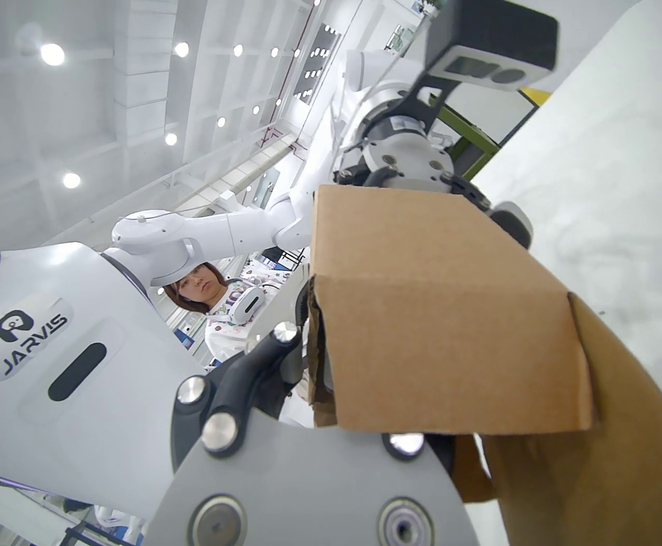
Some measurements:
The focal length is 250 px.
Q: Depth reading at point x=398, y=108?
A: Approx. 21.2 centimeters
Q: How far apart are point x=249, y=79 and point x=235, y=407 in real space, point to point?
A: Approx. 674.9 centimeters
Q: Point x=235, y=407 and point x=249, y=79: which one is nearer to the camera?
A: Point x=235, y=407
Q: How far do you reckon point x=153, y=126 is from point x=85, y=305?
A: Approx. 551.2 centimeters
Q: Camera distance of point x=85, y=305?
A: Approx. 27.2 centimeters
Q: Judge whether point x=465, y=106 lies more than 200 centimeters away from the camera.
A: No
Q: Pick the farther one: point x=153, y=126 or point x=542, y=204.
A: Point x=153, y=126
